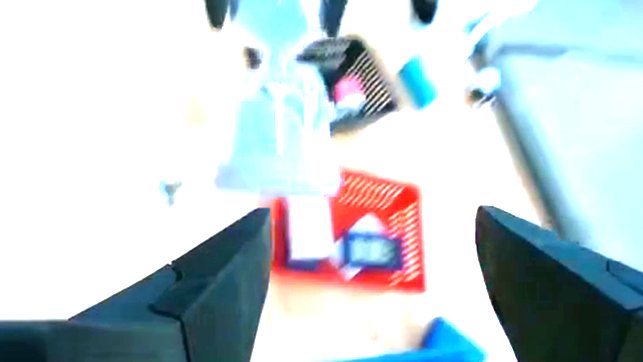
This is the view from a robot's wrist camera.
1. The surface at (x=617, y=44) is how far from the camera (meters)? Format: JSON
{"result_m": 2.431}
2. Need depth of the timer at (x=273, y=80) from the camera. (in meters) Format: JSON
{"result_m": 0.144}
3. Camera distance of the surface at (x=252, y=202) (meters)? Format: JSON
{"result_m": 0.439}
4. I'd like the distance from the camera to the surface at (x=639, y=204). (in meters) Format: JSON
{"result_m": 1.893}
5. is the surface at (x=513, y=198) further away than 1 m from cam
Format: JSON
{"result": false}
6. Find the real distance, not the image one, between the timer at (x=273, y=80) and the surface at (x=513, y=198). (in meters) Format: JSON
{"result_m": 0.495}
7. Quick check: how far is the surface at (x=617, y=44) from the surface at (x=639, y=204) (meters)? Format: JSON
{"result_m": 1.106}
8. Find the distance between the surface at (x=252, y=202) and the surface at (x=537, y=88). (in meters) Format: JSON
{"result_m": 1.966}
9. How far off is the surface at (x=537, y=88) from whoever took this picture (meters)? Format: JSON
{"result_m": 2.000}
